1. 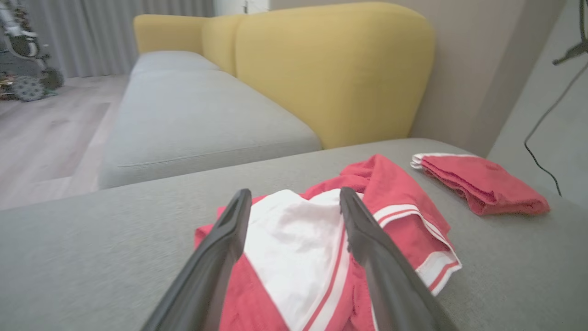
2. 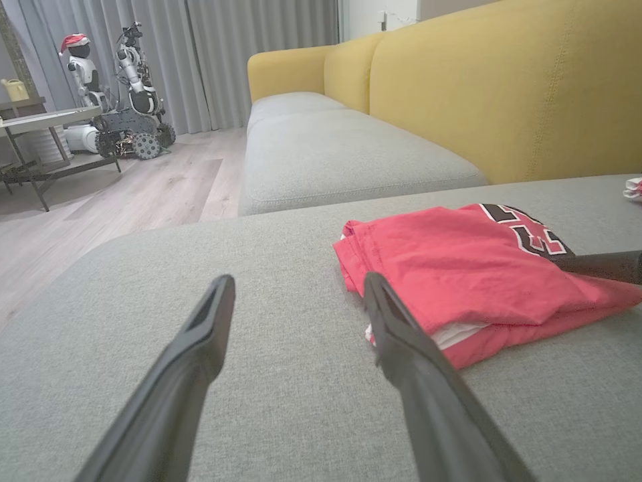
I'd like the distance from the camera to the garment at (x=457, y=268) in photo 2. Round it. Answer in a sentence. It's 30 cm away.
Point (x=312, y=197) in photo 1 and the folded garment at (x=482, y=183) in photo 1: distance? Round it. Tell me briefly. Roughly 28 cm in a straight line.
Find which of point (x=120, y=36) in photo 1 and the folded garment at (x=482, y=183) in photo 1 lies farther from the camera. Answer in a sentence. Point (x=120, y=36) in photo 1 is further.
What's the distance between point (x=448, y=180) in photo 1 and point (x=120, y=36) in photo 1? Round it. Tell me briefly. Around 373 cm, point to point.
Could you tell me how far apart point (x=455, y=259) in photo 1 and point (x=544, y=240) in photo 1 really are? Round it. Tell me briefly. Best guess: 22 cm.
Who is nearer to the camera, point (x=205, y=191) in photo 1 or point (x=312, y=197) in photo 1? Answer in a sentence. The closer one is point (x=312, y=197) in photo 1.
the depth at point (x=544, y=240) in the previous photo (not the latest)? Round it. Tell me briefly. Looks like 30 cm.
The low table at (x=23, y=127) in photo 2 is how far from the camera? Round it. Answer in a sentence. Its depth is about 156 cm.
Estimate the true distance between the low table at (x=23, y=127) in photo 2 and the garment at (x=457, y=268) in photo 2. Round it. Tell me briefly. Roughly 216 cm in a straight line.
